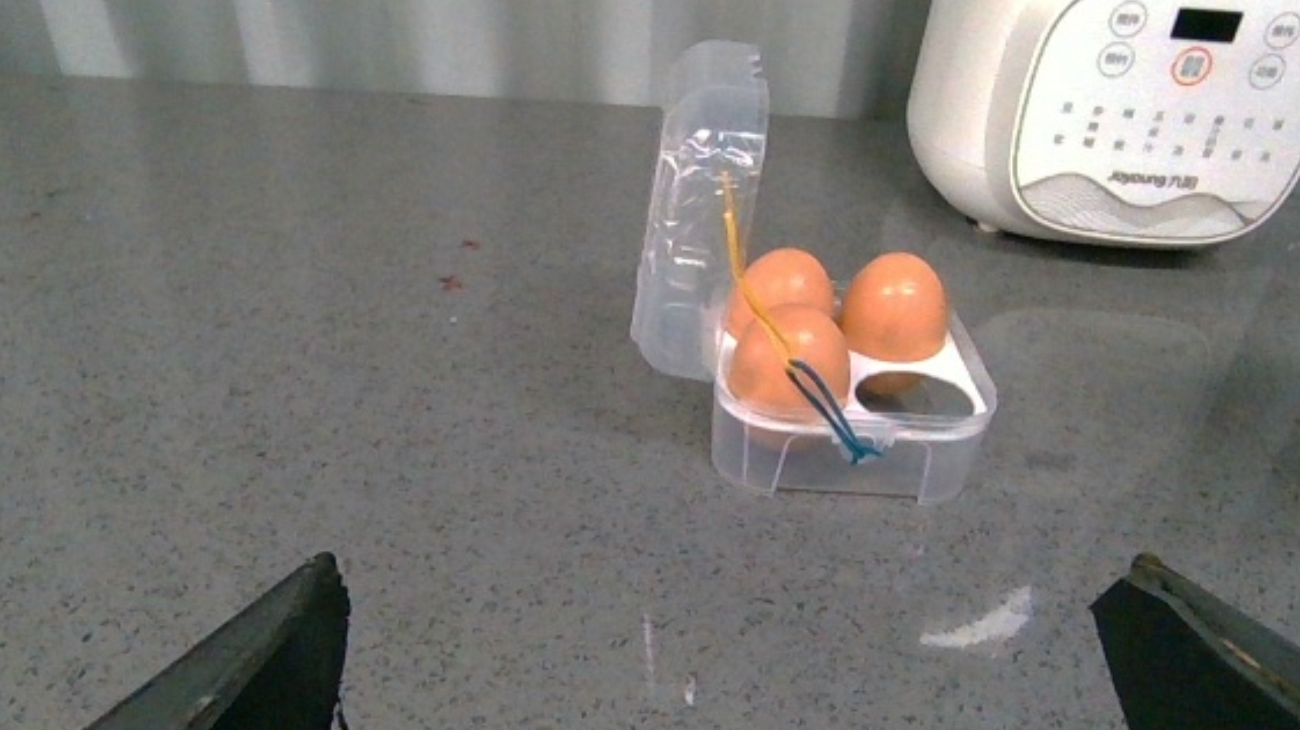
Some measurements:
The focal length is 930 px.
Check whether the width of the egg seen at 897,311 is under 0.08 m. Return a boolean.
Answer: True
